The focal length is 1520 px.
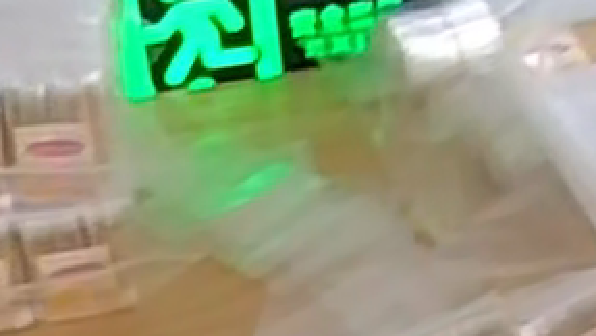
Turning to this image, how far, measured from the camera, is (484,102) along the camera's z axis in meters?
0.88

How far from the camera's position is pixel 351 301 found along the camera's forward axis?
828 millimetres

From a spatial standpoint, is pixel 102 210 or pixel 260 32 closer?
pixel 102 210

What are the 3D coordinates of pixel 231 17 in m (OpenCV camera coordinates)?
(-0.043, -0.098, 0.990)

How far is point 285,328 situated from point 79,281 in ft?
0.38

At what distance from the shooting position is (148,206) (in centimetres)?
89.6

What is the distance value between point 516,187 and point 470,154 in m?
0.04

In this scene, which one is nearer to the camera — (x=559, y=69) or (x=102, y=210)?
(x=102, y=210)

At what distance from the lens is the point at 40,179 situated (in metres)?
0.80

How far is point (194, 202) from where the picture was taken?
35.38 inches

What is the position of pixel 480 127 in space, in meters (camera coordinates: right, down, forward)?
(0.106, -0.024, 0.887)

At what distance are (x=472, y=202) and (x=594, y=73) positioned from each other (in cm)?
15.4

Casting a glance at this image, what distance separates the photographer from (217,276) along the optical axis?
0.83 m

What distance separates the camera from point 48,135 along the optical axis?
783 mm

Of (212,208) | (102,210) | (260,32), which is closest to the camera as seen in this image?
(102,210)

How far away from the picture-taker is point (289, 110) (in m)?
1.04

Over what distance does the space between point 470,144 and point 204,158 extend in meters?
0.17

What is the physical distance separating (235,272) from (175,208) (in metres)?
0.08

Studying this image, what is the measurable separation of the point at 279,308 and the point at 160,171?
0.468 ft

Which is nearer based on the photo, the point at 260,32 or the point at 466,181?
the point at 466,181

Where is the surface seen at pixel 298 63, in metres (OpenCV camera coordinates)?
(0.000, -0.070, 1.012)

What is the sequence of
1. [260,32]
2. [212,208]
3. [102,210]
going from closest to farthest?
[102,210], [212,208], [260,32]

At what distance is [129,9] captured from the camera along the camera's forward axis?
3.189 ft
